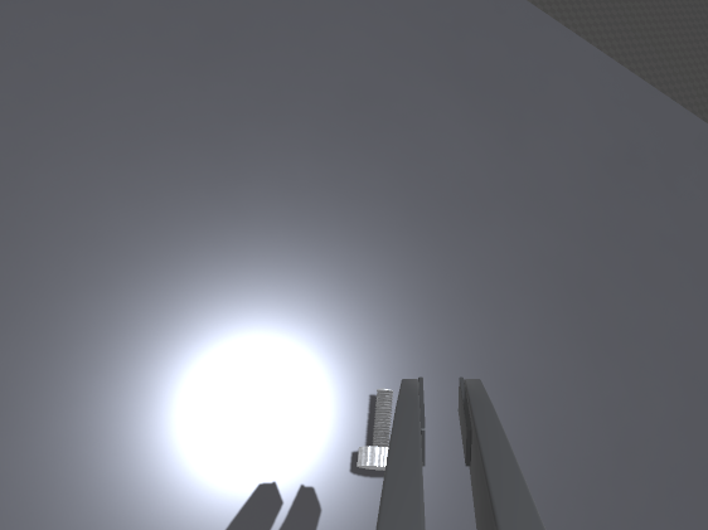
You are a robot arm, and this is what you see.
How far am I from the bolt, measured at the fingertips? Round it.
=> about 11 centimetres
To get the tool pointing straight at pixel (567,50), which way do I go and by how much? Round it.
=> right by 10 centimetres, up by 8 centimetres
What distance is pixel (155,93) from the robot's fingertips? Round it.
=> about 22 centimetres
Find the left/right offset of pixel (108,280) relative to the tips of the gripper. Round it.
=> left by 14 centimetres
